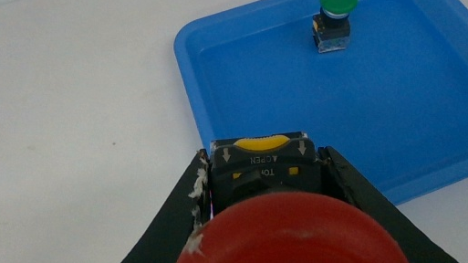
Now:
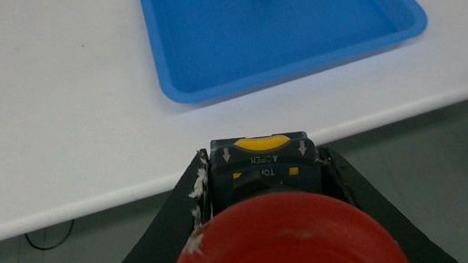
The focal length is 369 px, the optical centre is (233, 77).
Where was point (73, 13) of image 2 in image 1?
[98, 93]
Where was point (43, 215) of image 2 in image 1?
out of view
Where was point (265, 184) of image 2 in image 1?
on the gripper
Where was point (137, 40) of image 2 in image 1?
[184, 135]
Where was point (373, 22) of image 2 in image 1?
out of view
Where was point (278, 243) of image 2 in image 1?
on the gripper
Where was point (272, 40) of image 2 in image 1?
[356, 136]
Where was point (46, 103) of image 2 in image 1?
[76, 230]
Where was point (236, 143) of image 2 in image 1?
on the gripper
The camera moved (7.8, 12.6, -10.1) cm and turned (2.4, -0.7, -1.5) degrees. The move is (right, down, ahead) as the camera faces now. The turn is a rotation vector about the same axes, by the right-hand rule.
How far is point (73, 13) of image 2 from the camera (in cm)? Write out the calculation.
Same point in image 1: (98, 93)
Lens distortion: small
Without the rotation = (98, 93) rotated by (-2.4, 0.7, 1.5) degrees = (102, 105)
Parallax in y = 105 − 13 = 92 px
Pixels from centre = 105 − 77 = 28 px
Depth = (focal length × move down − pixels from centre × move ahead) / parallax = (369 × 12.6 − 28 × (-10.1)) / 92 = (4649.4 − (-282.8)) / 92 = 4932.2 / 92 = 53.6 cm
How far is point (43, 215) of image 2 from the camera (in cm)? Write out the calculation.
Same point in image 1: out of view, so can't triangulate
Depth ≈ 37.2 cm
